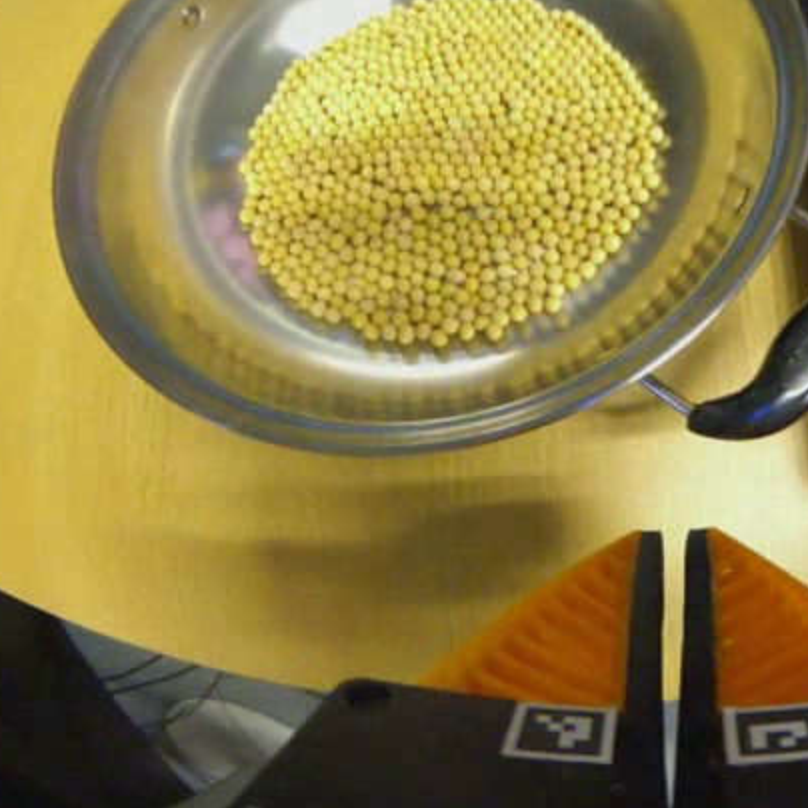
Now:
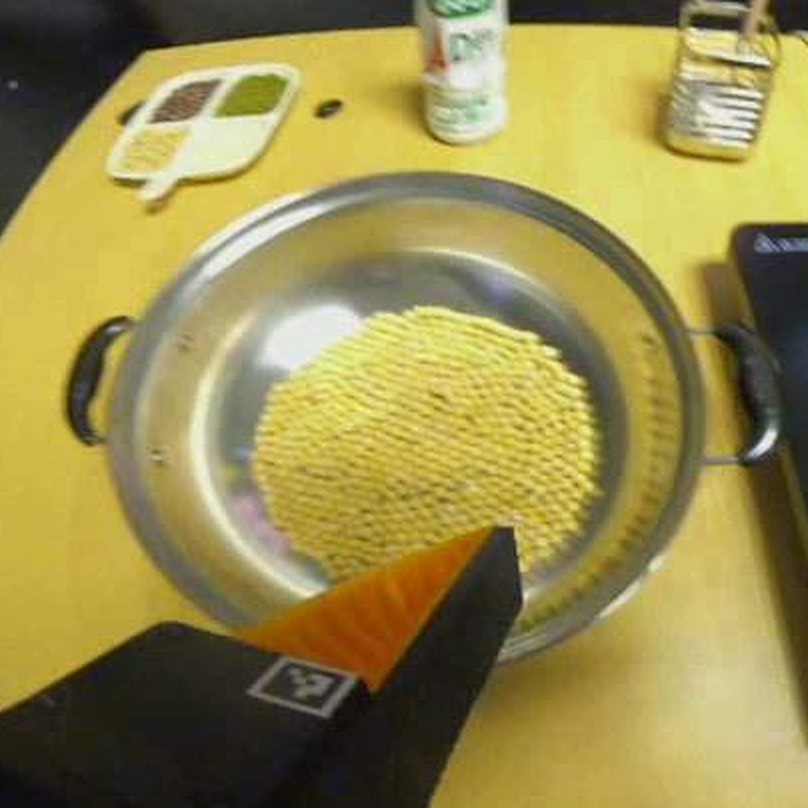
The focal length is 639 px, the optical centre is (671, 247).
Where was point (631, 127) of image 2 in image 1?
out of view
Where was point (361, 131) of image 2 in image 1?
out of view
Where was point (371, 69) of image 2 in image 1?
out of view
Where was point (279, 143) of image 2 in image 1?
out of view
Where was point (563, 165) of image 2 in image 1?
out of view
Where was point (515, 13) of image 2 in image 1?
out of view
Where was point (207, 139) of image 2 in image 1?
out of view
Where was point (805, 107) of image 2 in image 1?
out of view
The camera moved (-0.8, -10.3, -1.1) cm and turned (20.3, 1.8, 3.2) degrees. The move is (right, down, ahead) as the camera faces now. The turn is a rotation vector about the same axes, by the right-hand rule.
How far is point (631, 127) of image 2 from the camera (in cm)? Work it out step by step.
Match in image 1: out of view, so can't triangulate
Depth ≈ 52.8 cm
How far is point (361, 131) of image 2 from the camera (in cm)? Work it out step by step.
Match in image 1: out of view, so can't triangulate
Depth ≈ 48.6 cm
